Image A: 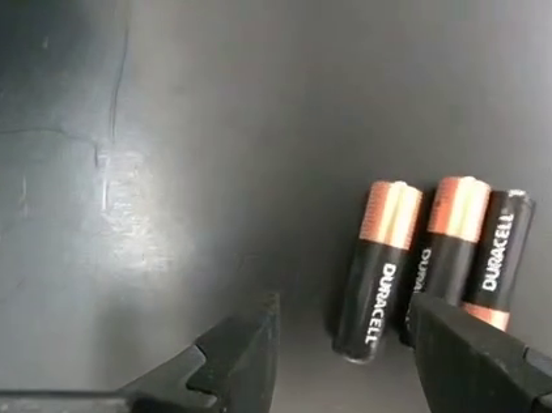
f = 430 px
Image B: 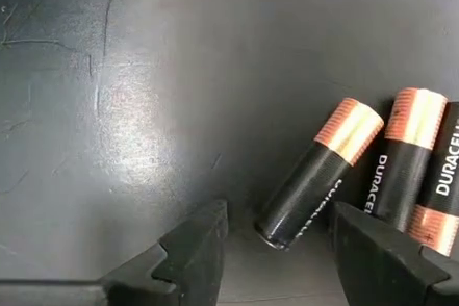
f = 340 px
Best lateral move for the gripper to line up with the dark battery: right.
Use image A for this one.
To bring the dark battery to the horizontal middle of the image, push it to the left.
